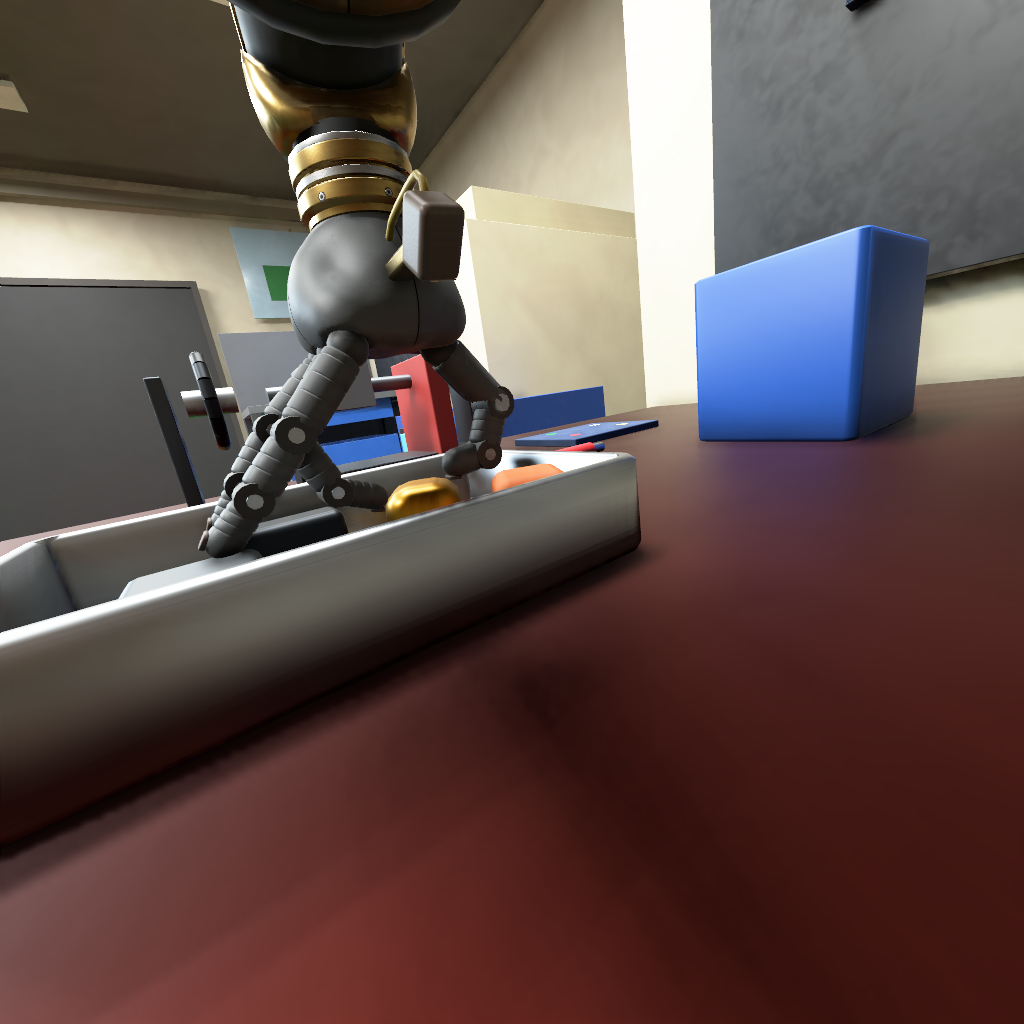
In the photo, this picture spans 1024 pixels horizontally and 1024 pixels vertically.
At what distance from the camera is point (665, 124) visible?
1.034m

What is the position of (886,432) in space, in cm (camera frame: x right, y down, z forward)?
(36.7, -7.8, 41.6)

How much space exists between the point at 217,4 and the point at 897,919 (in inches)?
239.43

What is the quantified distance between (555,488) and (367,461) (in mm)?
512

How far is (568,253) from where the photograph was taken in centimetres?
209.1

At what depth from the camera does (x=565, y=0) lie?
3.780 meters

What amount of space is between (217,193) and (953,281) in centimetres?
859.5

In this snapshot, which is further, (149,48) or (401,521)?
(149,48)

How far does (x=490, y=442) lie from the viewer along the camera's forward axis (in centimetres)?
27.5

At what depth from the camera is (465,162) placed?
5462 millimetres

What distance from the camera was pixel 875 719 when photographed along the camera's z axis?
0.100 m

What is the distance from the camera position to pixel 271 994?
0.219 ft

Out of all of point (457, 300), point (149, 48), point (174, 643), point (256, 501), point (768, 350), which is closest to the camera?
point (174, 643)

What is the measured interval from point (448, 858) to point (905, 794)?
0.090 m

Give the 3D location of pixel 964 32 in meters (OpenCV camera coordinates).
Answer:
(0.652, -0.691, 0.611)

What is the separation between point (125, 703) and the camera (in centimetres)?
10.7

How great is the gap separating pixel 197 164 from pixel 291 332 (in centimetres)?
501.8

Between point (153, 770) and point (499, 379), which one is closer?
point (153, 770)

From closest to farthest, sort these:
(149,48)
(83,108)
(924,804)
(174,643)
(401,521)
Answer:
1. (924,804)
2. (174,643)
3. (401,521)
4. (149,48)
5. (83,108)

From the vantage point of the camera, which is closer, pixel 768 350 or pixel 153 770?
pixel 153 770

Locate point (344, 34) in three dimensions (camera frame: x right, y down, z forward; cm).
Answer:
(-5.4, -15.4, 13.7)

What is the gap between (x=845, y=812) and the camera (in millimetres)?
81

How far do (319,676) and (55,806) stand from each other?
61 mm
